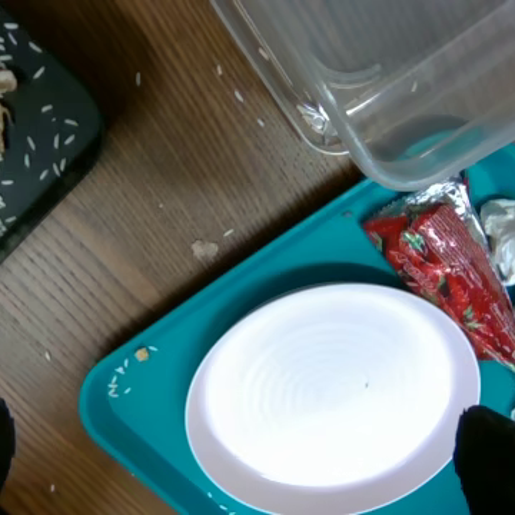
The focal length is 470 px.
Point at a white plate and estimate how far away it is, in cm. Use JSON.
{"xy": [335, 386], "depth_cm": 30.3}
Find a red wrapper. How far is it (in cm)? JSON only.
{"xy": [421, 233], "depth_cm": 24.2}
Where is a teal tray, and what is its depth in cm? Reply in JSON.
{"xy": [322, 252], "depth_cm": 27.0}
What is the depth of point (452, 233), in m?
0.244
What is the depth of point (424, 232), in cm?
24.2
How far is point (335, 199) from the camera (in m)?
0.246
